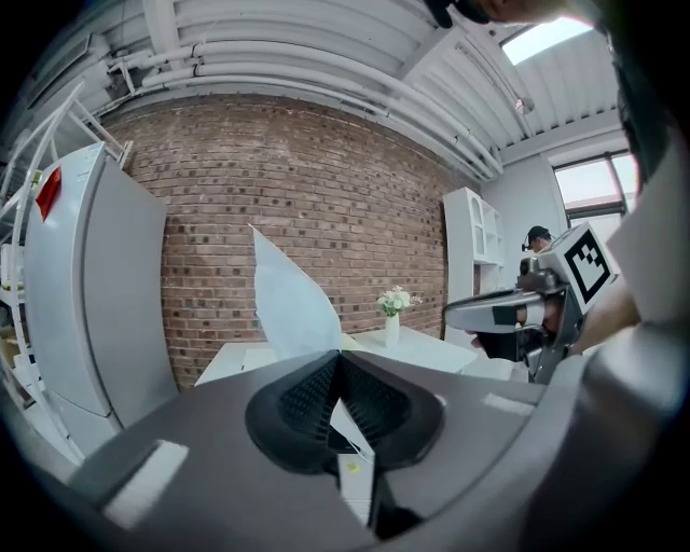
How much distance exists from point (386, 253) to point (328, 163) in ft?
2.54

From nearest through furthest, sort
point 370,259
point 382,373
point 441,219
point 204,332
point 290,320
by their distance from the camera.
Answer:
point 382,373, point 290,320, point 204,332, point 370,259, point 441,219

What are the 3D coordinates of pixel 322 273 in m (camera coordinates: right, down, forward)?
(-0.119, 0.002, 0.988)

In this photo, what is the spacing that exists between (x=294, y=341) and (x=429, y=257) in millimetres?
1502

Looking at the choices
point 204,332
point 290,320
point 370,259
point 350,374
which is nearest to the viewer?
point 350,374

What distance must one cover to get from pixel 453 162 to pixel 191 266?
287.3cm

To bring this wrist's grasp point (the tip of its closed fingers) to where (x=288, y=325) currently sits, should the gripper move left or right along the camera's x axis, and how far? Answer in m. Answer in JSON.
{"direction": "left", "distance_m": 0.052}

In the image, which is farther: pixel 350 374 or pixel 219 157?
pixel 219 157

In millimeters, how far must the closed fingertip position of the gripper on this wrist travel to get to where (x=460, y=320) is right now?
129

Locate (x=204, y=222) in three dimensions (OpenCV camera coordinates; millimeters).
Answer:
(-772, -283, 728)

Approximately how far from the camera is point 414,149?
137.4 centimetres

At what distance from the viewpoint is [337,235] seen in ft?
3.38

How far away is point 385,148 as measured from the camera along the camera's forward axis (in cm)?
121.8

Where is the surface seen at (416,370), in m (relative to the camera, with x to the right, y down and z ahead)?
(0.038, 0.049, 0.071)

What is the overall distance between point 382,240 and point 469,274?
0.82 metres

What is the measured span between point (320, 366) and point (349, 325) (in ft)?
3.32

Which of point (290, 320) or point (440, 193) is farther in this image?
point (440, 193)

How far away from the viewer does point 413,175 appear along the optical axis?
1330mm

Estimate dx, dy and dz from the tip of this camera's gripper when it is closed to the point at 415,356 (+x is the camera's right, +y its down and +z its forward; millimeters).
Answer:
(350, 355, 596)

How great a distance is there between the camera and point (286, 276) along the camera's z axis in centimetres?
13.3

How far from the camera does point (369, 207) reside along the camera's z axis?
44.29 inches

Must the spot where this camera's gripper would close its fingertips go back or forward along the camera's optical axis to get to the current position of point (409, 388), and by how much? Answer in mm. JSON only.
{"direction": "back", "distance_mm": 54}

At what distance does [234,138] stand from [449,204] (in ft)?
6.07

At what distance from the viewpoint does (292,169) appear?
919 mm

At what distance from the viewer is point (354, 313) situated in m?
1.06

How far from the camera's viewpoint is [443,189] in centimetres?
151.4
